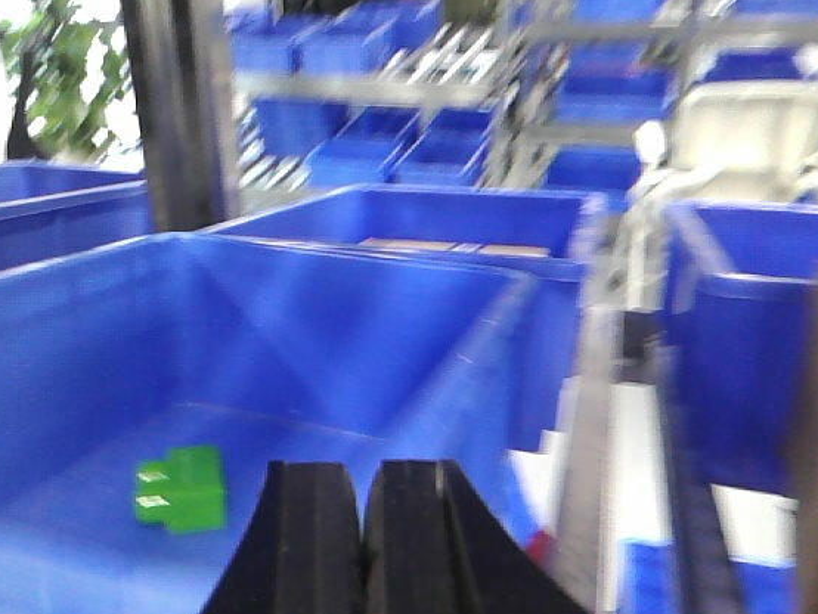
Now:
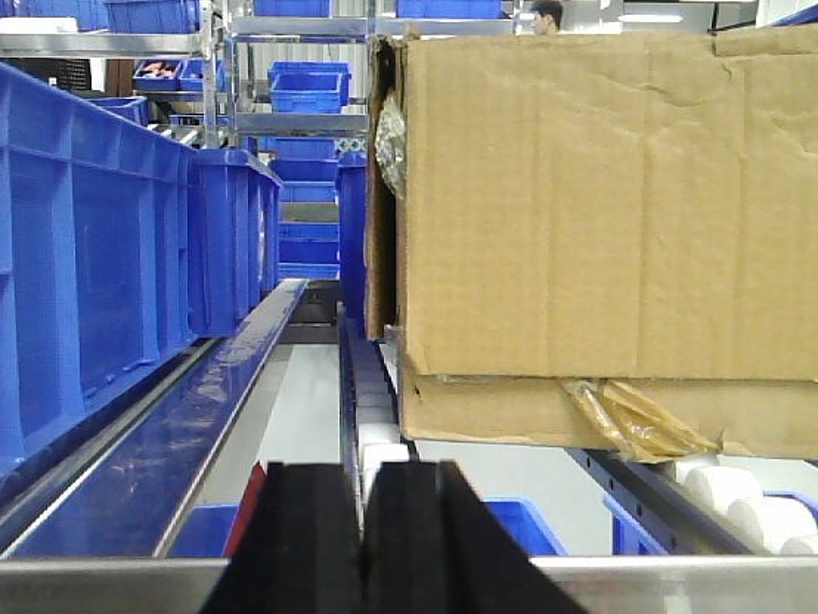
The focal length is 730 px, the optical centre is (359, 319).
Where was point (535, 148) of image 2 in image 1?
out of view
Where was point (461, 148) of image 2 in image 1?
out of view
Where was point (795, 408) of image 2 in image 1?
out of view
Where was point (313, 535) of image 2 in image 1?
on the gripper
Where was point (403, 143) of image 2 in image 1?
out of view
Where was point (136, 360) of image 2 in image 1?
hidden
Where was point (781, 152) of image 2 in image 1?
out of view
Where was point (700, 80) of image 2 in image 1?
out of view
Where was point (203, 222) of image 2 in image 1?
[523, 338]
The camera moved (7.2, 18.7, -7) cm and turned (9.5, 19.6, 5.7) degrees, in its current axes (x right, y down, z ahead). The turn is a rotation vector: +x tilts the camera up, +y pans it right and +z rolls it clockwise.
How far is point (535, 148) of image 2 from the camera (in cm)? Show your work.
In image 1: out of view, so can't triangulate
Depth ≈ 33.0 cm
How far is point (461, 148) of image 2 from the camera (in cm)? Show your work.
In image 1: out of view, so can't triangulate
Depth ≈ 33.3 cm
